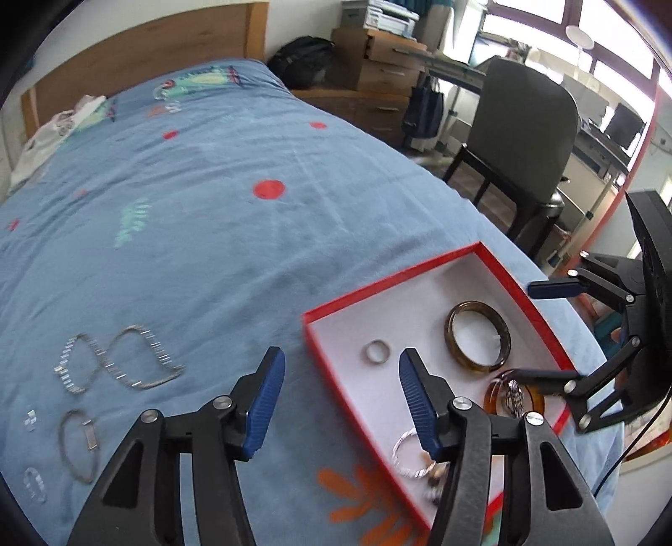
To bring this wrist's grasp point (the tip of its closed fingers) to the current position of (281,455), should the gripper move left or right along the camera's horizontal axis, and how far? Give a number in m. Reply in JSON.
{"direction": "left", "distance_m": 0.040}

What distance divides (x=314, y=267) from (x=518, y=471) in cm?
22.5

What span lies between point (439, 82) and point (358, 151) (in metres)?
1.394

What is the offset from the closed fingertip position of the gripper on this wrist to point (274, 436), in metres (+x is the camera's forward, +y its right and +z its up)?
(0.023, -0.046, -0.069)

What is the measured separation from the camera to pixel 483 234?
0.334 m

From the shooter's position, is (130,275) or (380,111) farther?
(380,111)

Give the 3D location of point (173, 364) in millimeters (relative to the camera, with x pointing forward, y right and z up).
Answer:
(168, -134, -62)

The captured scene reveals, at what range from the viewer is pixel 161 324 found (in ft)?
0.610

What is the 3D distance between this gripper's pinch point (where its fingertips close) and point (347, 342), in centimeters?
7.8

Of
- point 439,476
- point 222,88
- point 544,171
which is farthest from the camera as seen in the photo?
point 222,88

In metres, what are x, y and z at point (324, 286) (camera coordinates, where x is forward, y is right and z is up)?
(0.236, -0.015, 0.000)

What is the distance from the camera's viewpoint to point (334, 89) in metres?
1.148

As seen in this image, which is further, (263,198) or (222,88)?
(222,88)

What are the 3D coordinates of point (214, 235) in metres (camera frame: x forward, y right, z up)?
(0.257, -0.139, 0.056)

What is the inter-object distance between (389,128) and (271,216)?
1.606 metres

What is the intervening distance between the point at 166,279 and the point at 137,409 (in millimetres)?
128

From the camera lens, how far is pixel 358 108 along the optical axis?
127.8 centimetres

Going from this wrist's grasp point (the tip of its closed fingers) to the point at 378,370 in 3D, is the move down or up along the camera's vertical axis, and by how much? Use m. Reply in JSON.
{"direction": "down", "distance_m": 0.032}

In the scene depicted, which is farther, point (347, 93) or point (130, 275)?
point (347, 93)

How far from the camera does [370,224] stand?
29.3 centimetres

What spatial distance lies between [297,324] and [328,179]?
0.229 metres

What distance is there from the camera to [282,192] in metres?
0.319

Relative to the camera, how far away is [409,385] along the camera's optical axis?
101 millimetres

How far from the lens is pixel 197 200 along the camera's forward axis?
0.958 feet

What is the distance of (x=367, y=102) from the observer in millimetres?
1260

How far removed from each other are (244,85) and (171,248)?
93.7 centimetres

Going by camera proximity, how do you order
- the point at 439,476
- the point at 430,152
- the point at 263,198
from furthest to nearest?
the point at 430,152 → the point at 263,198 → the point at 439,476
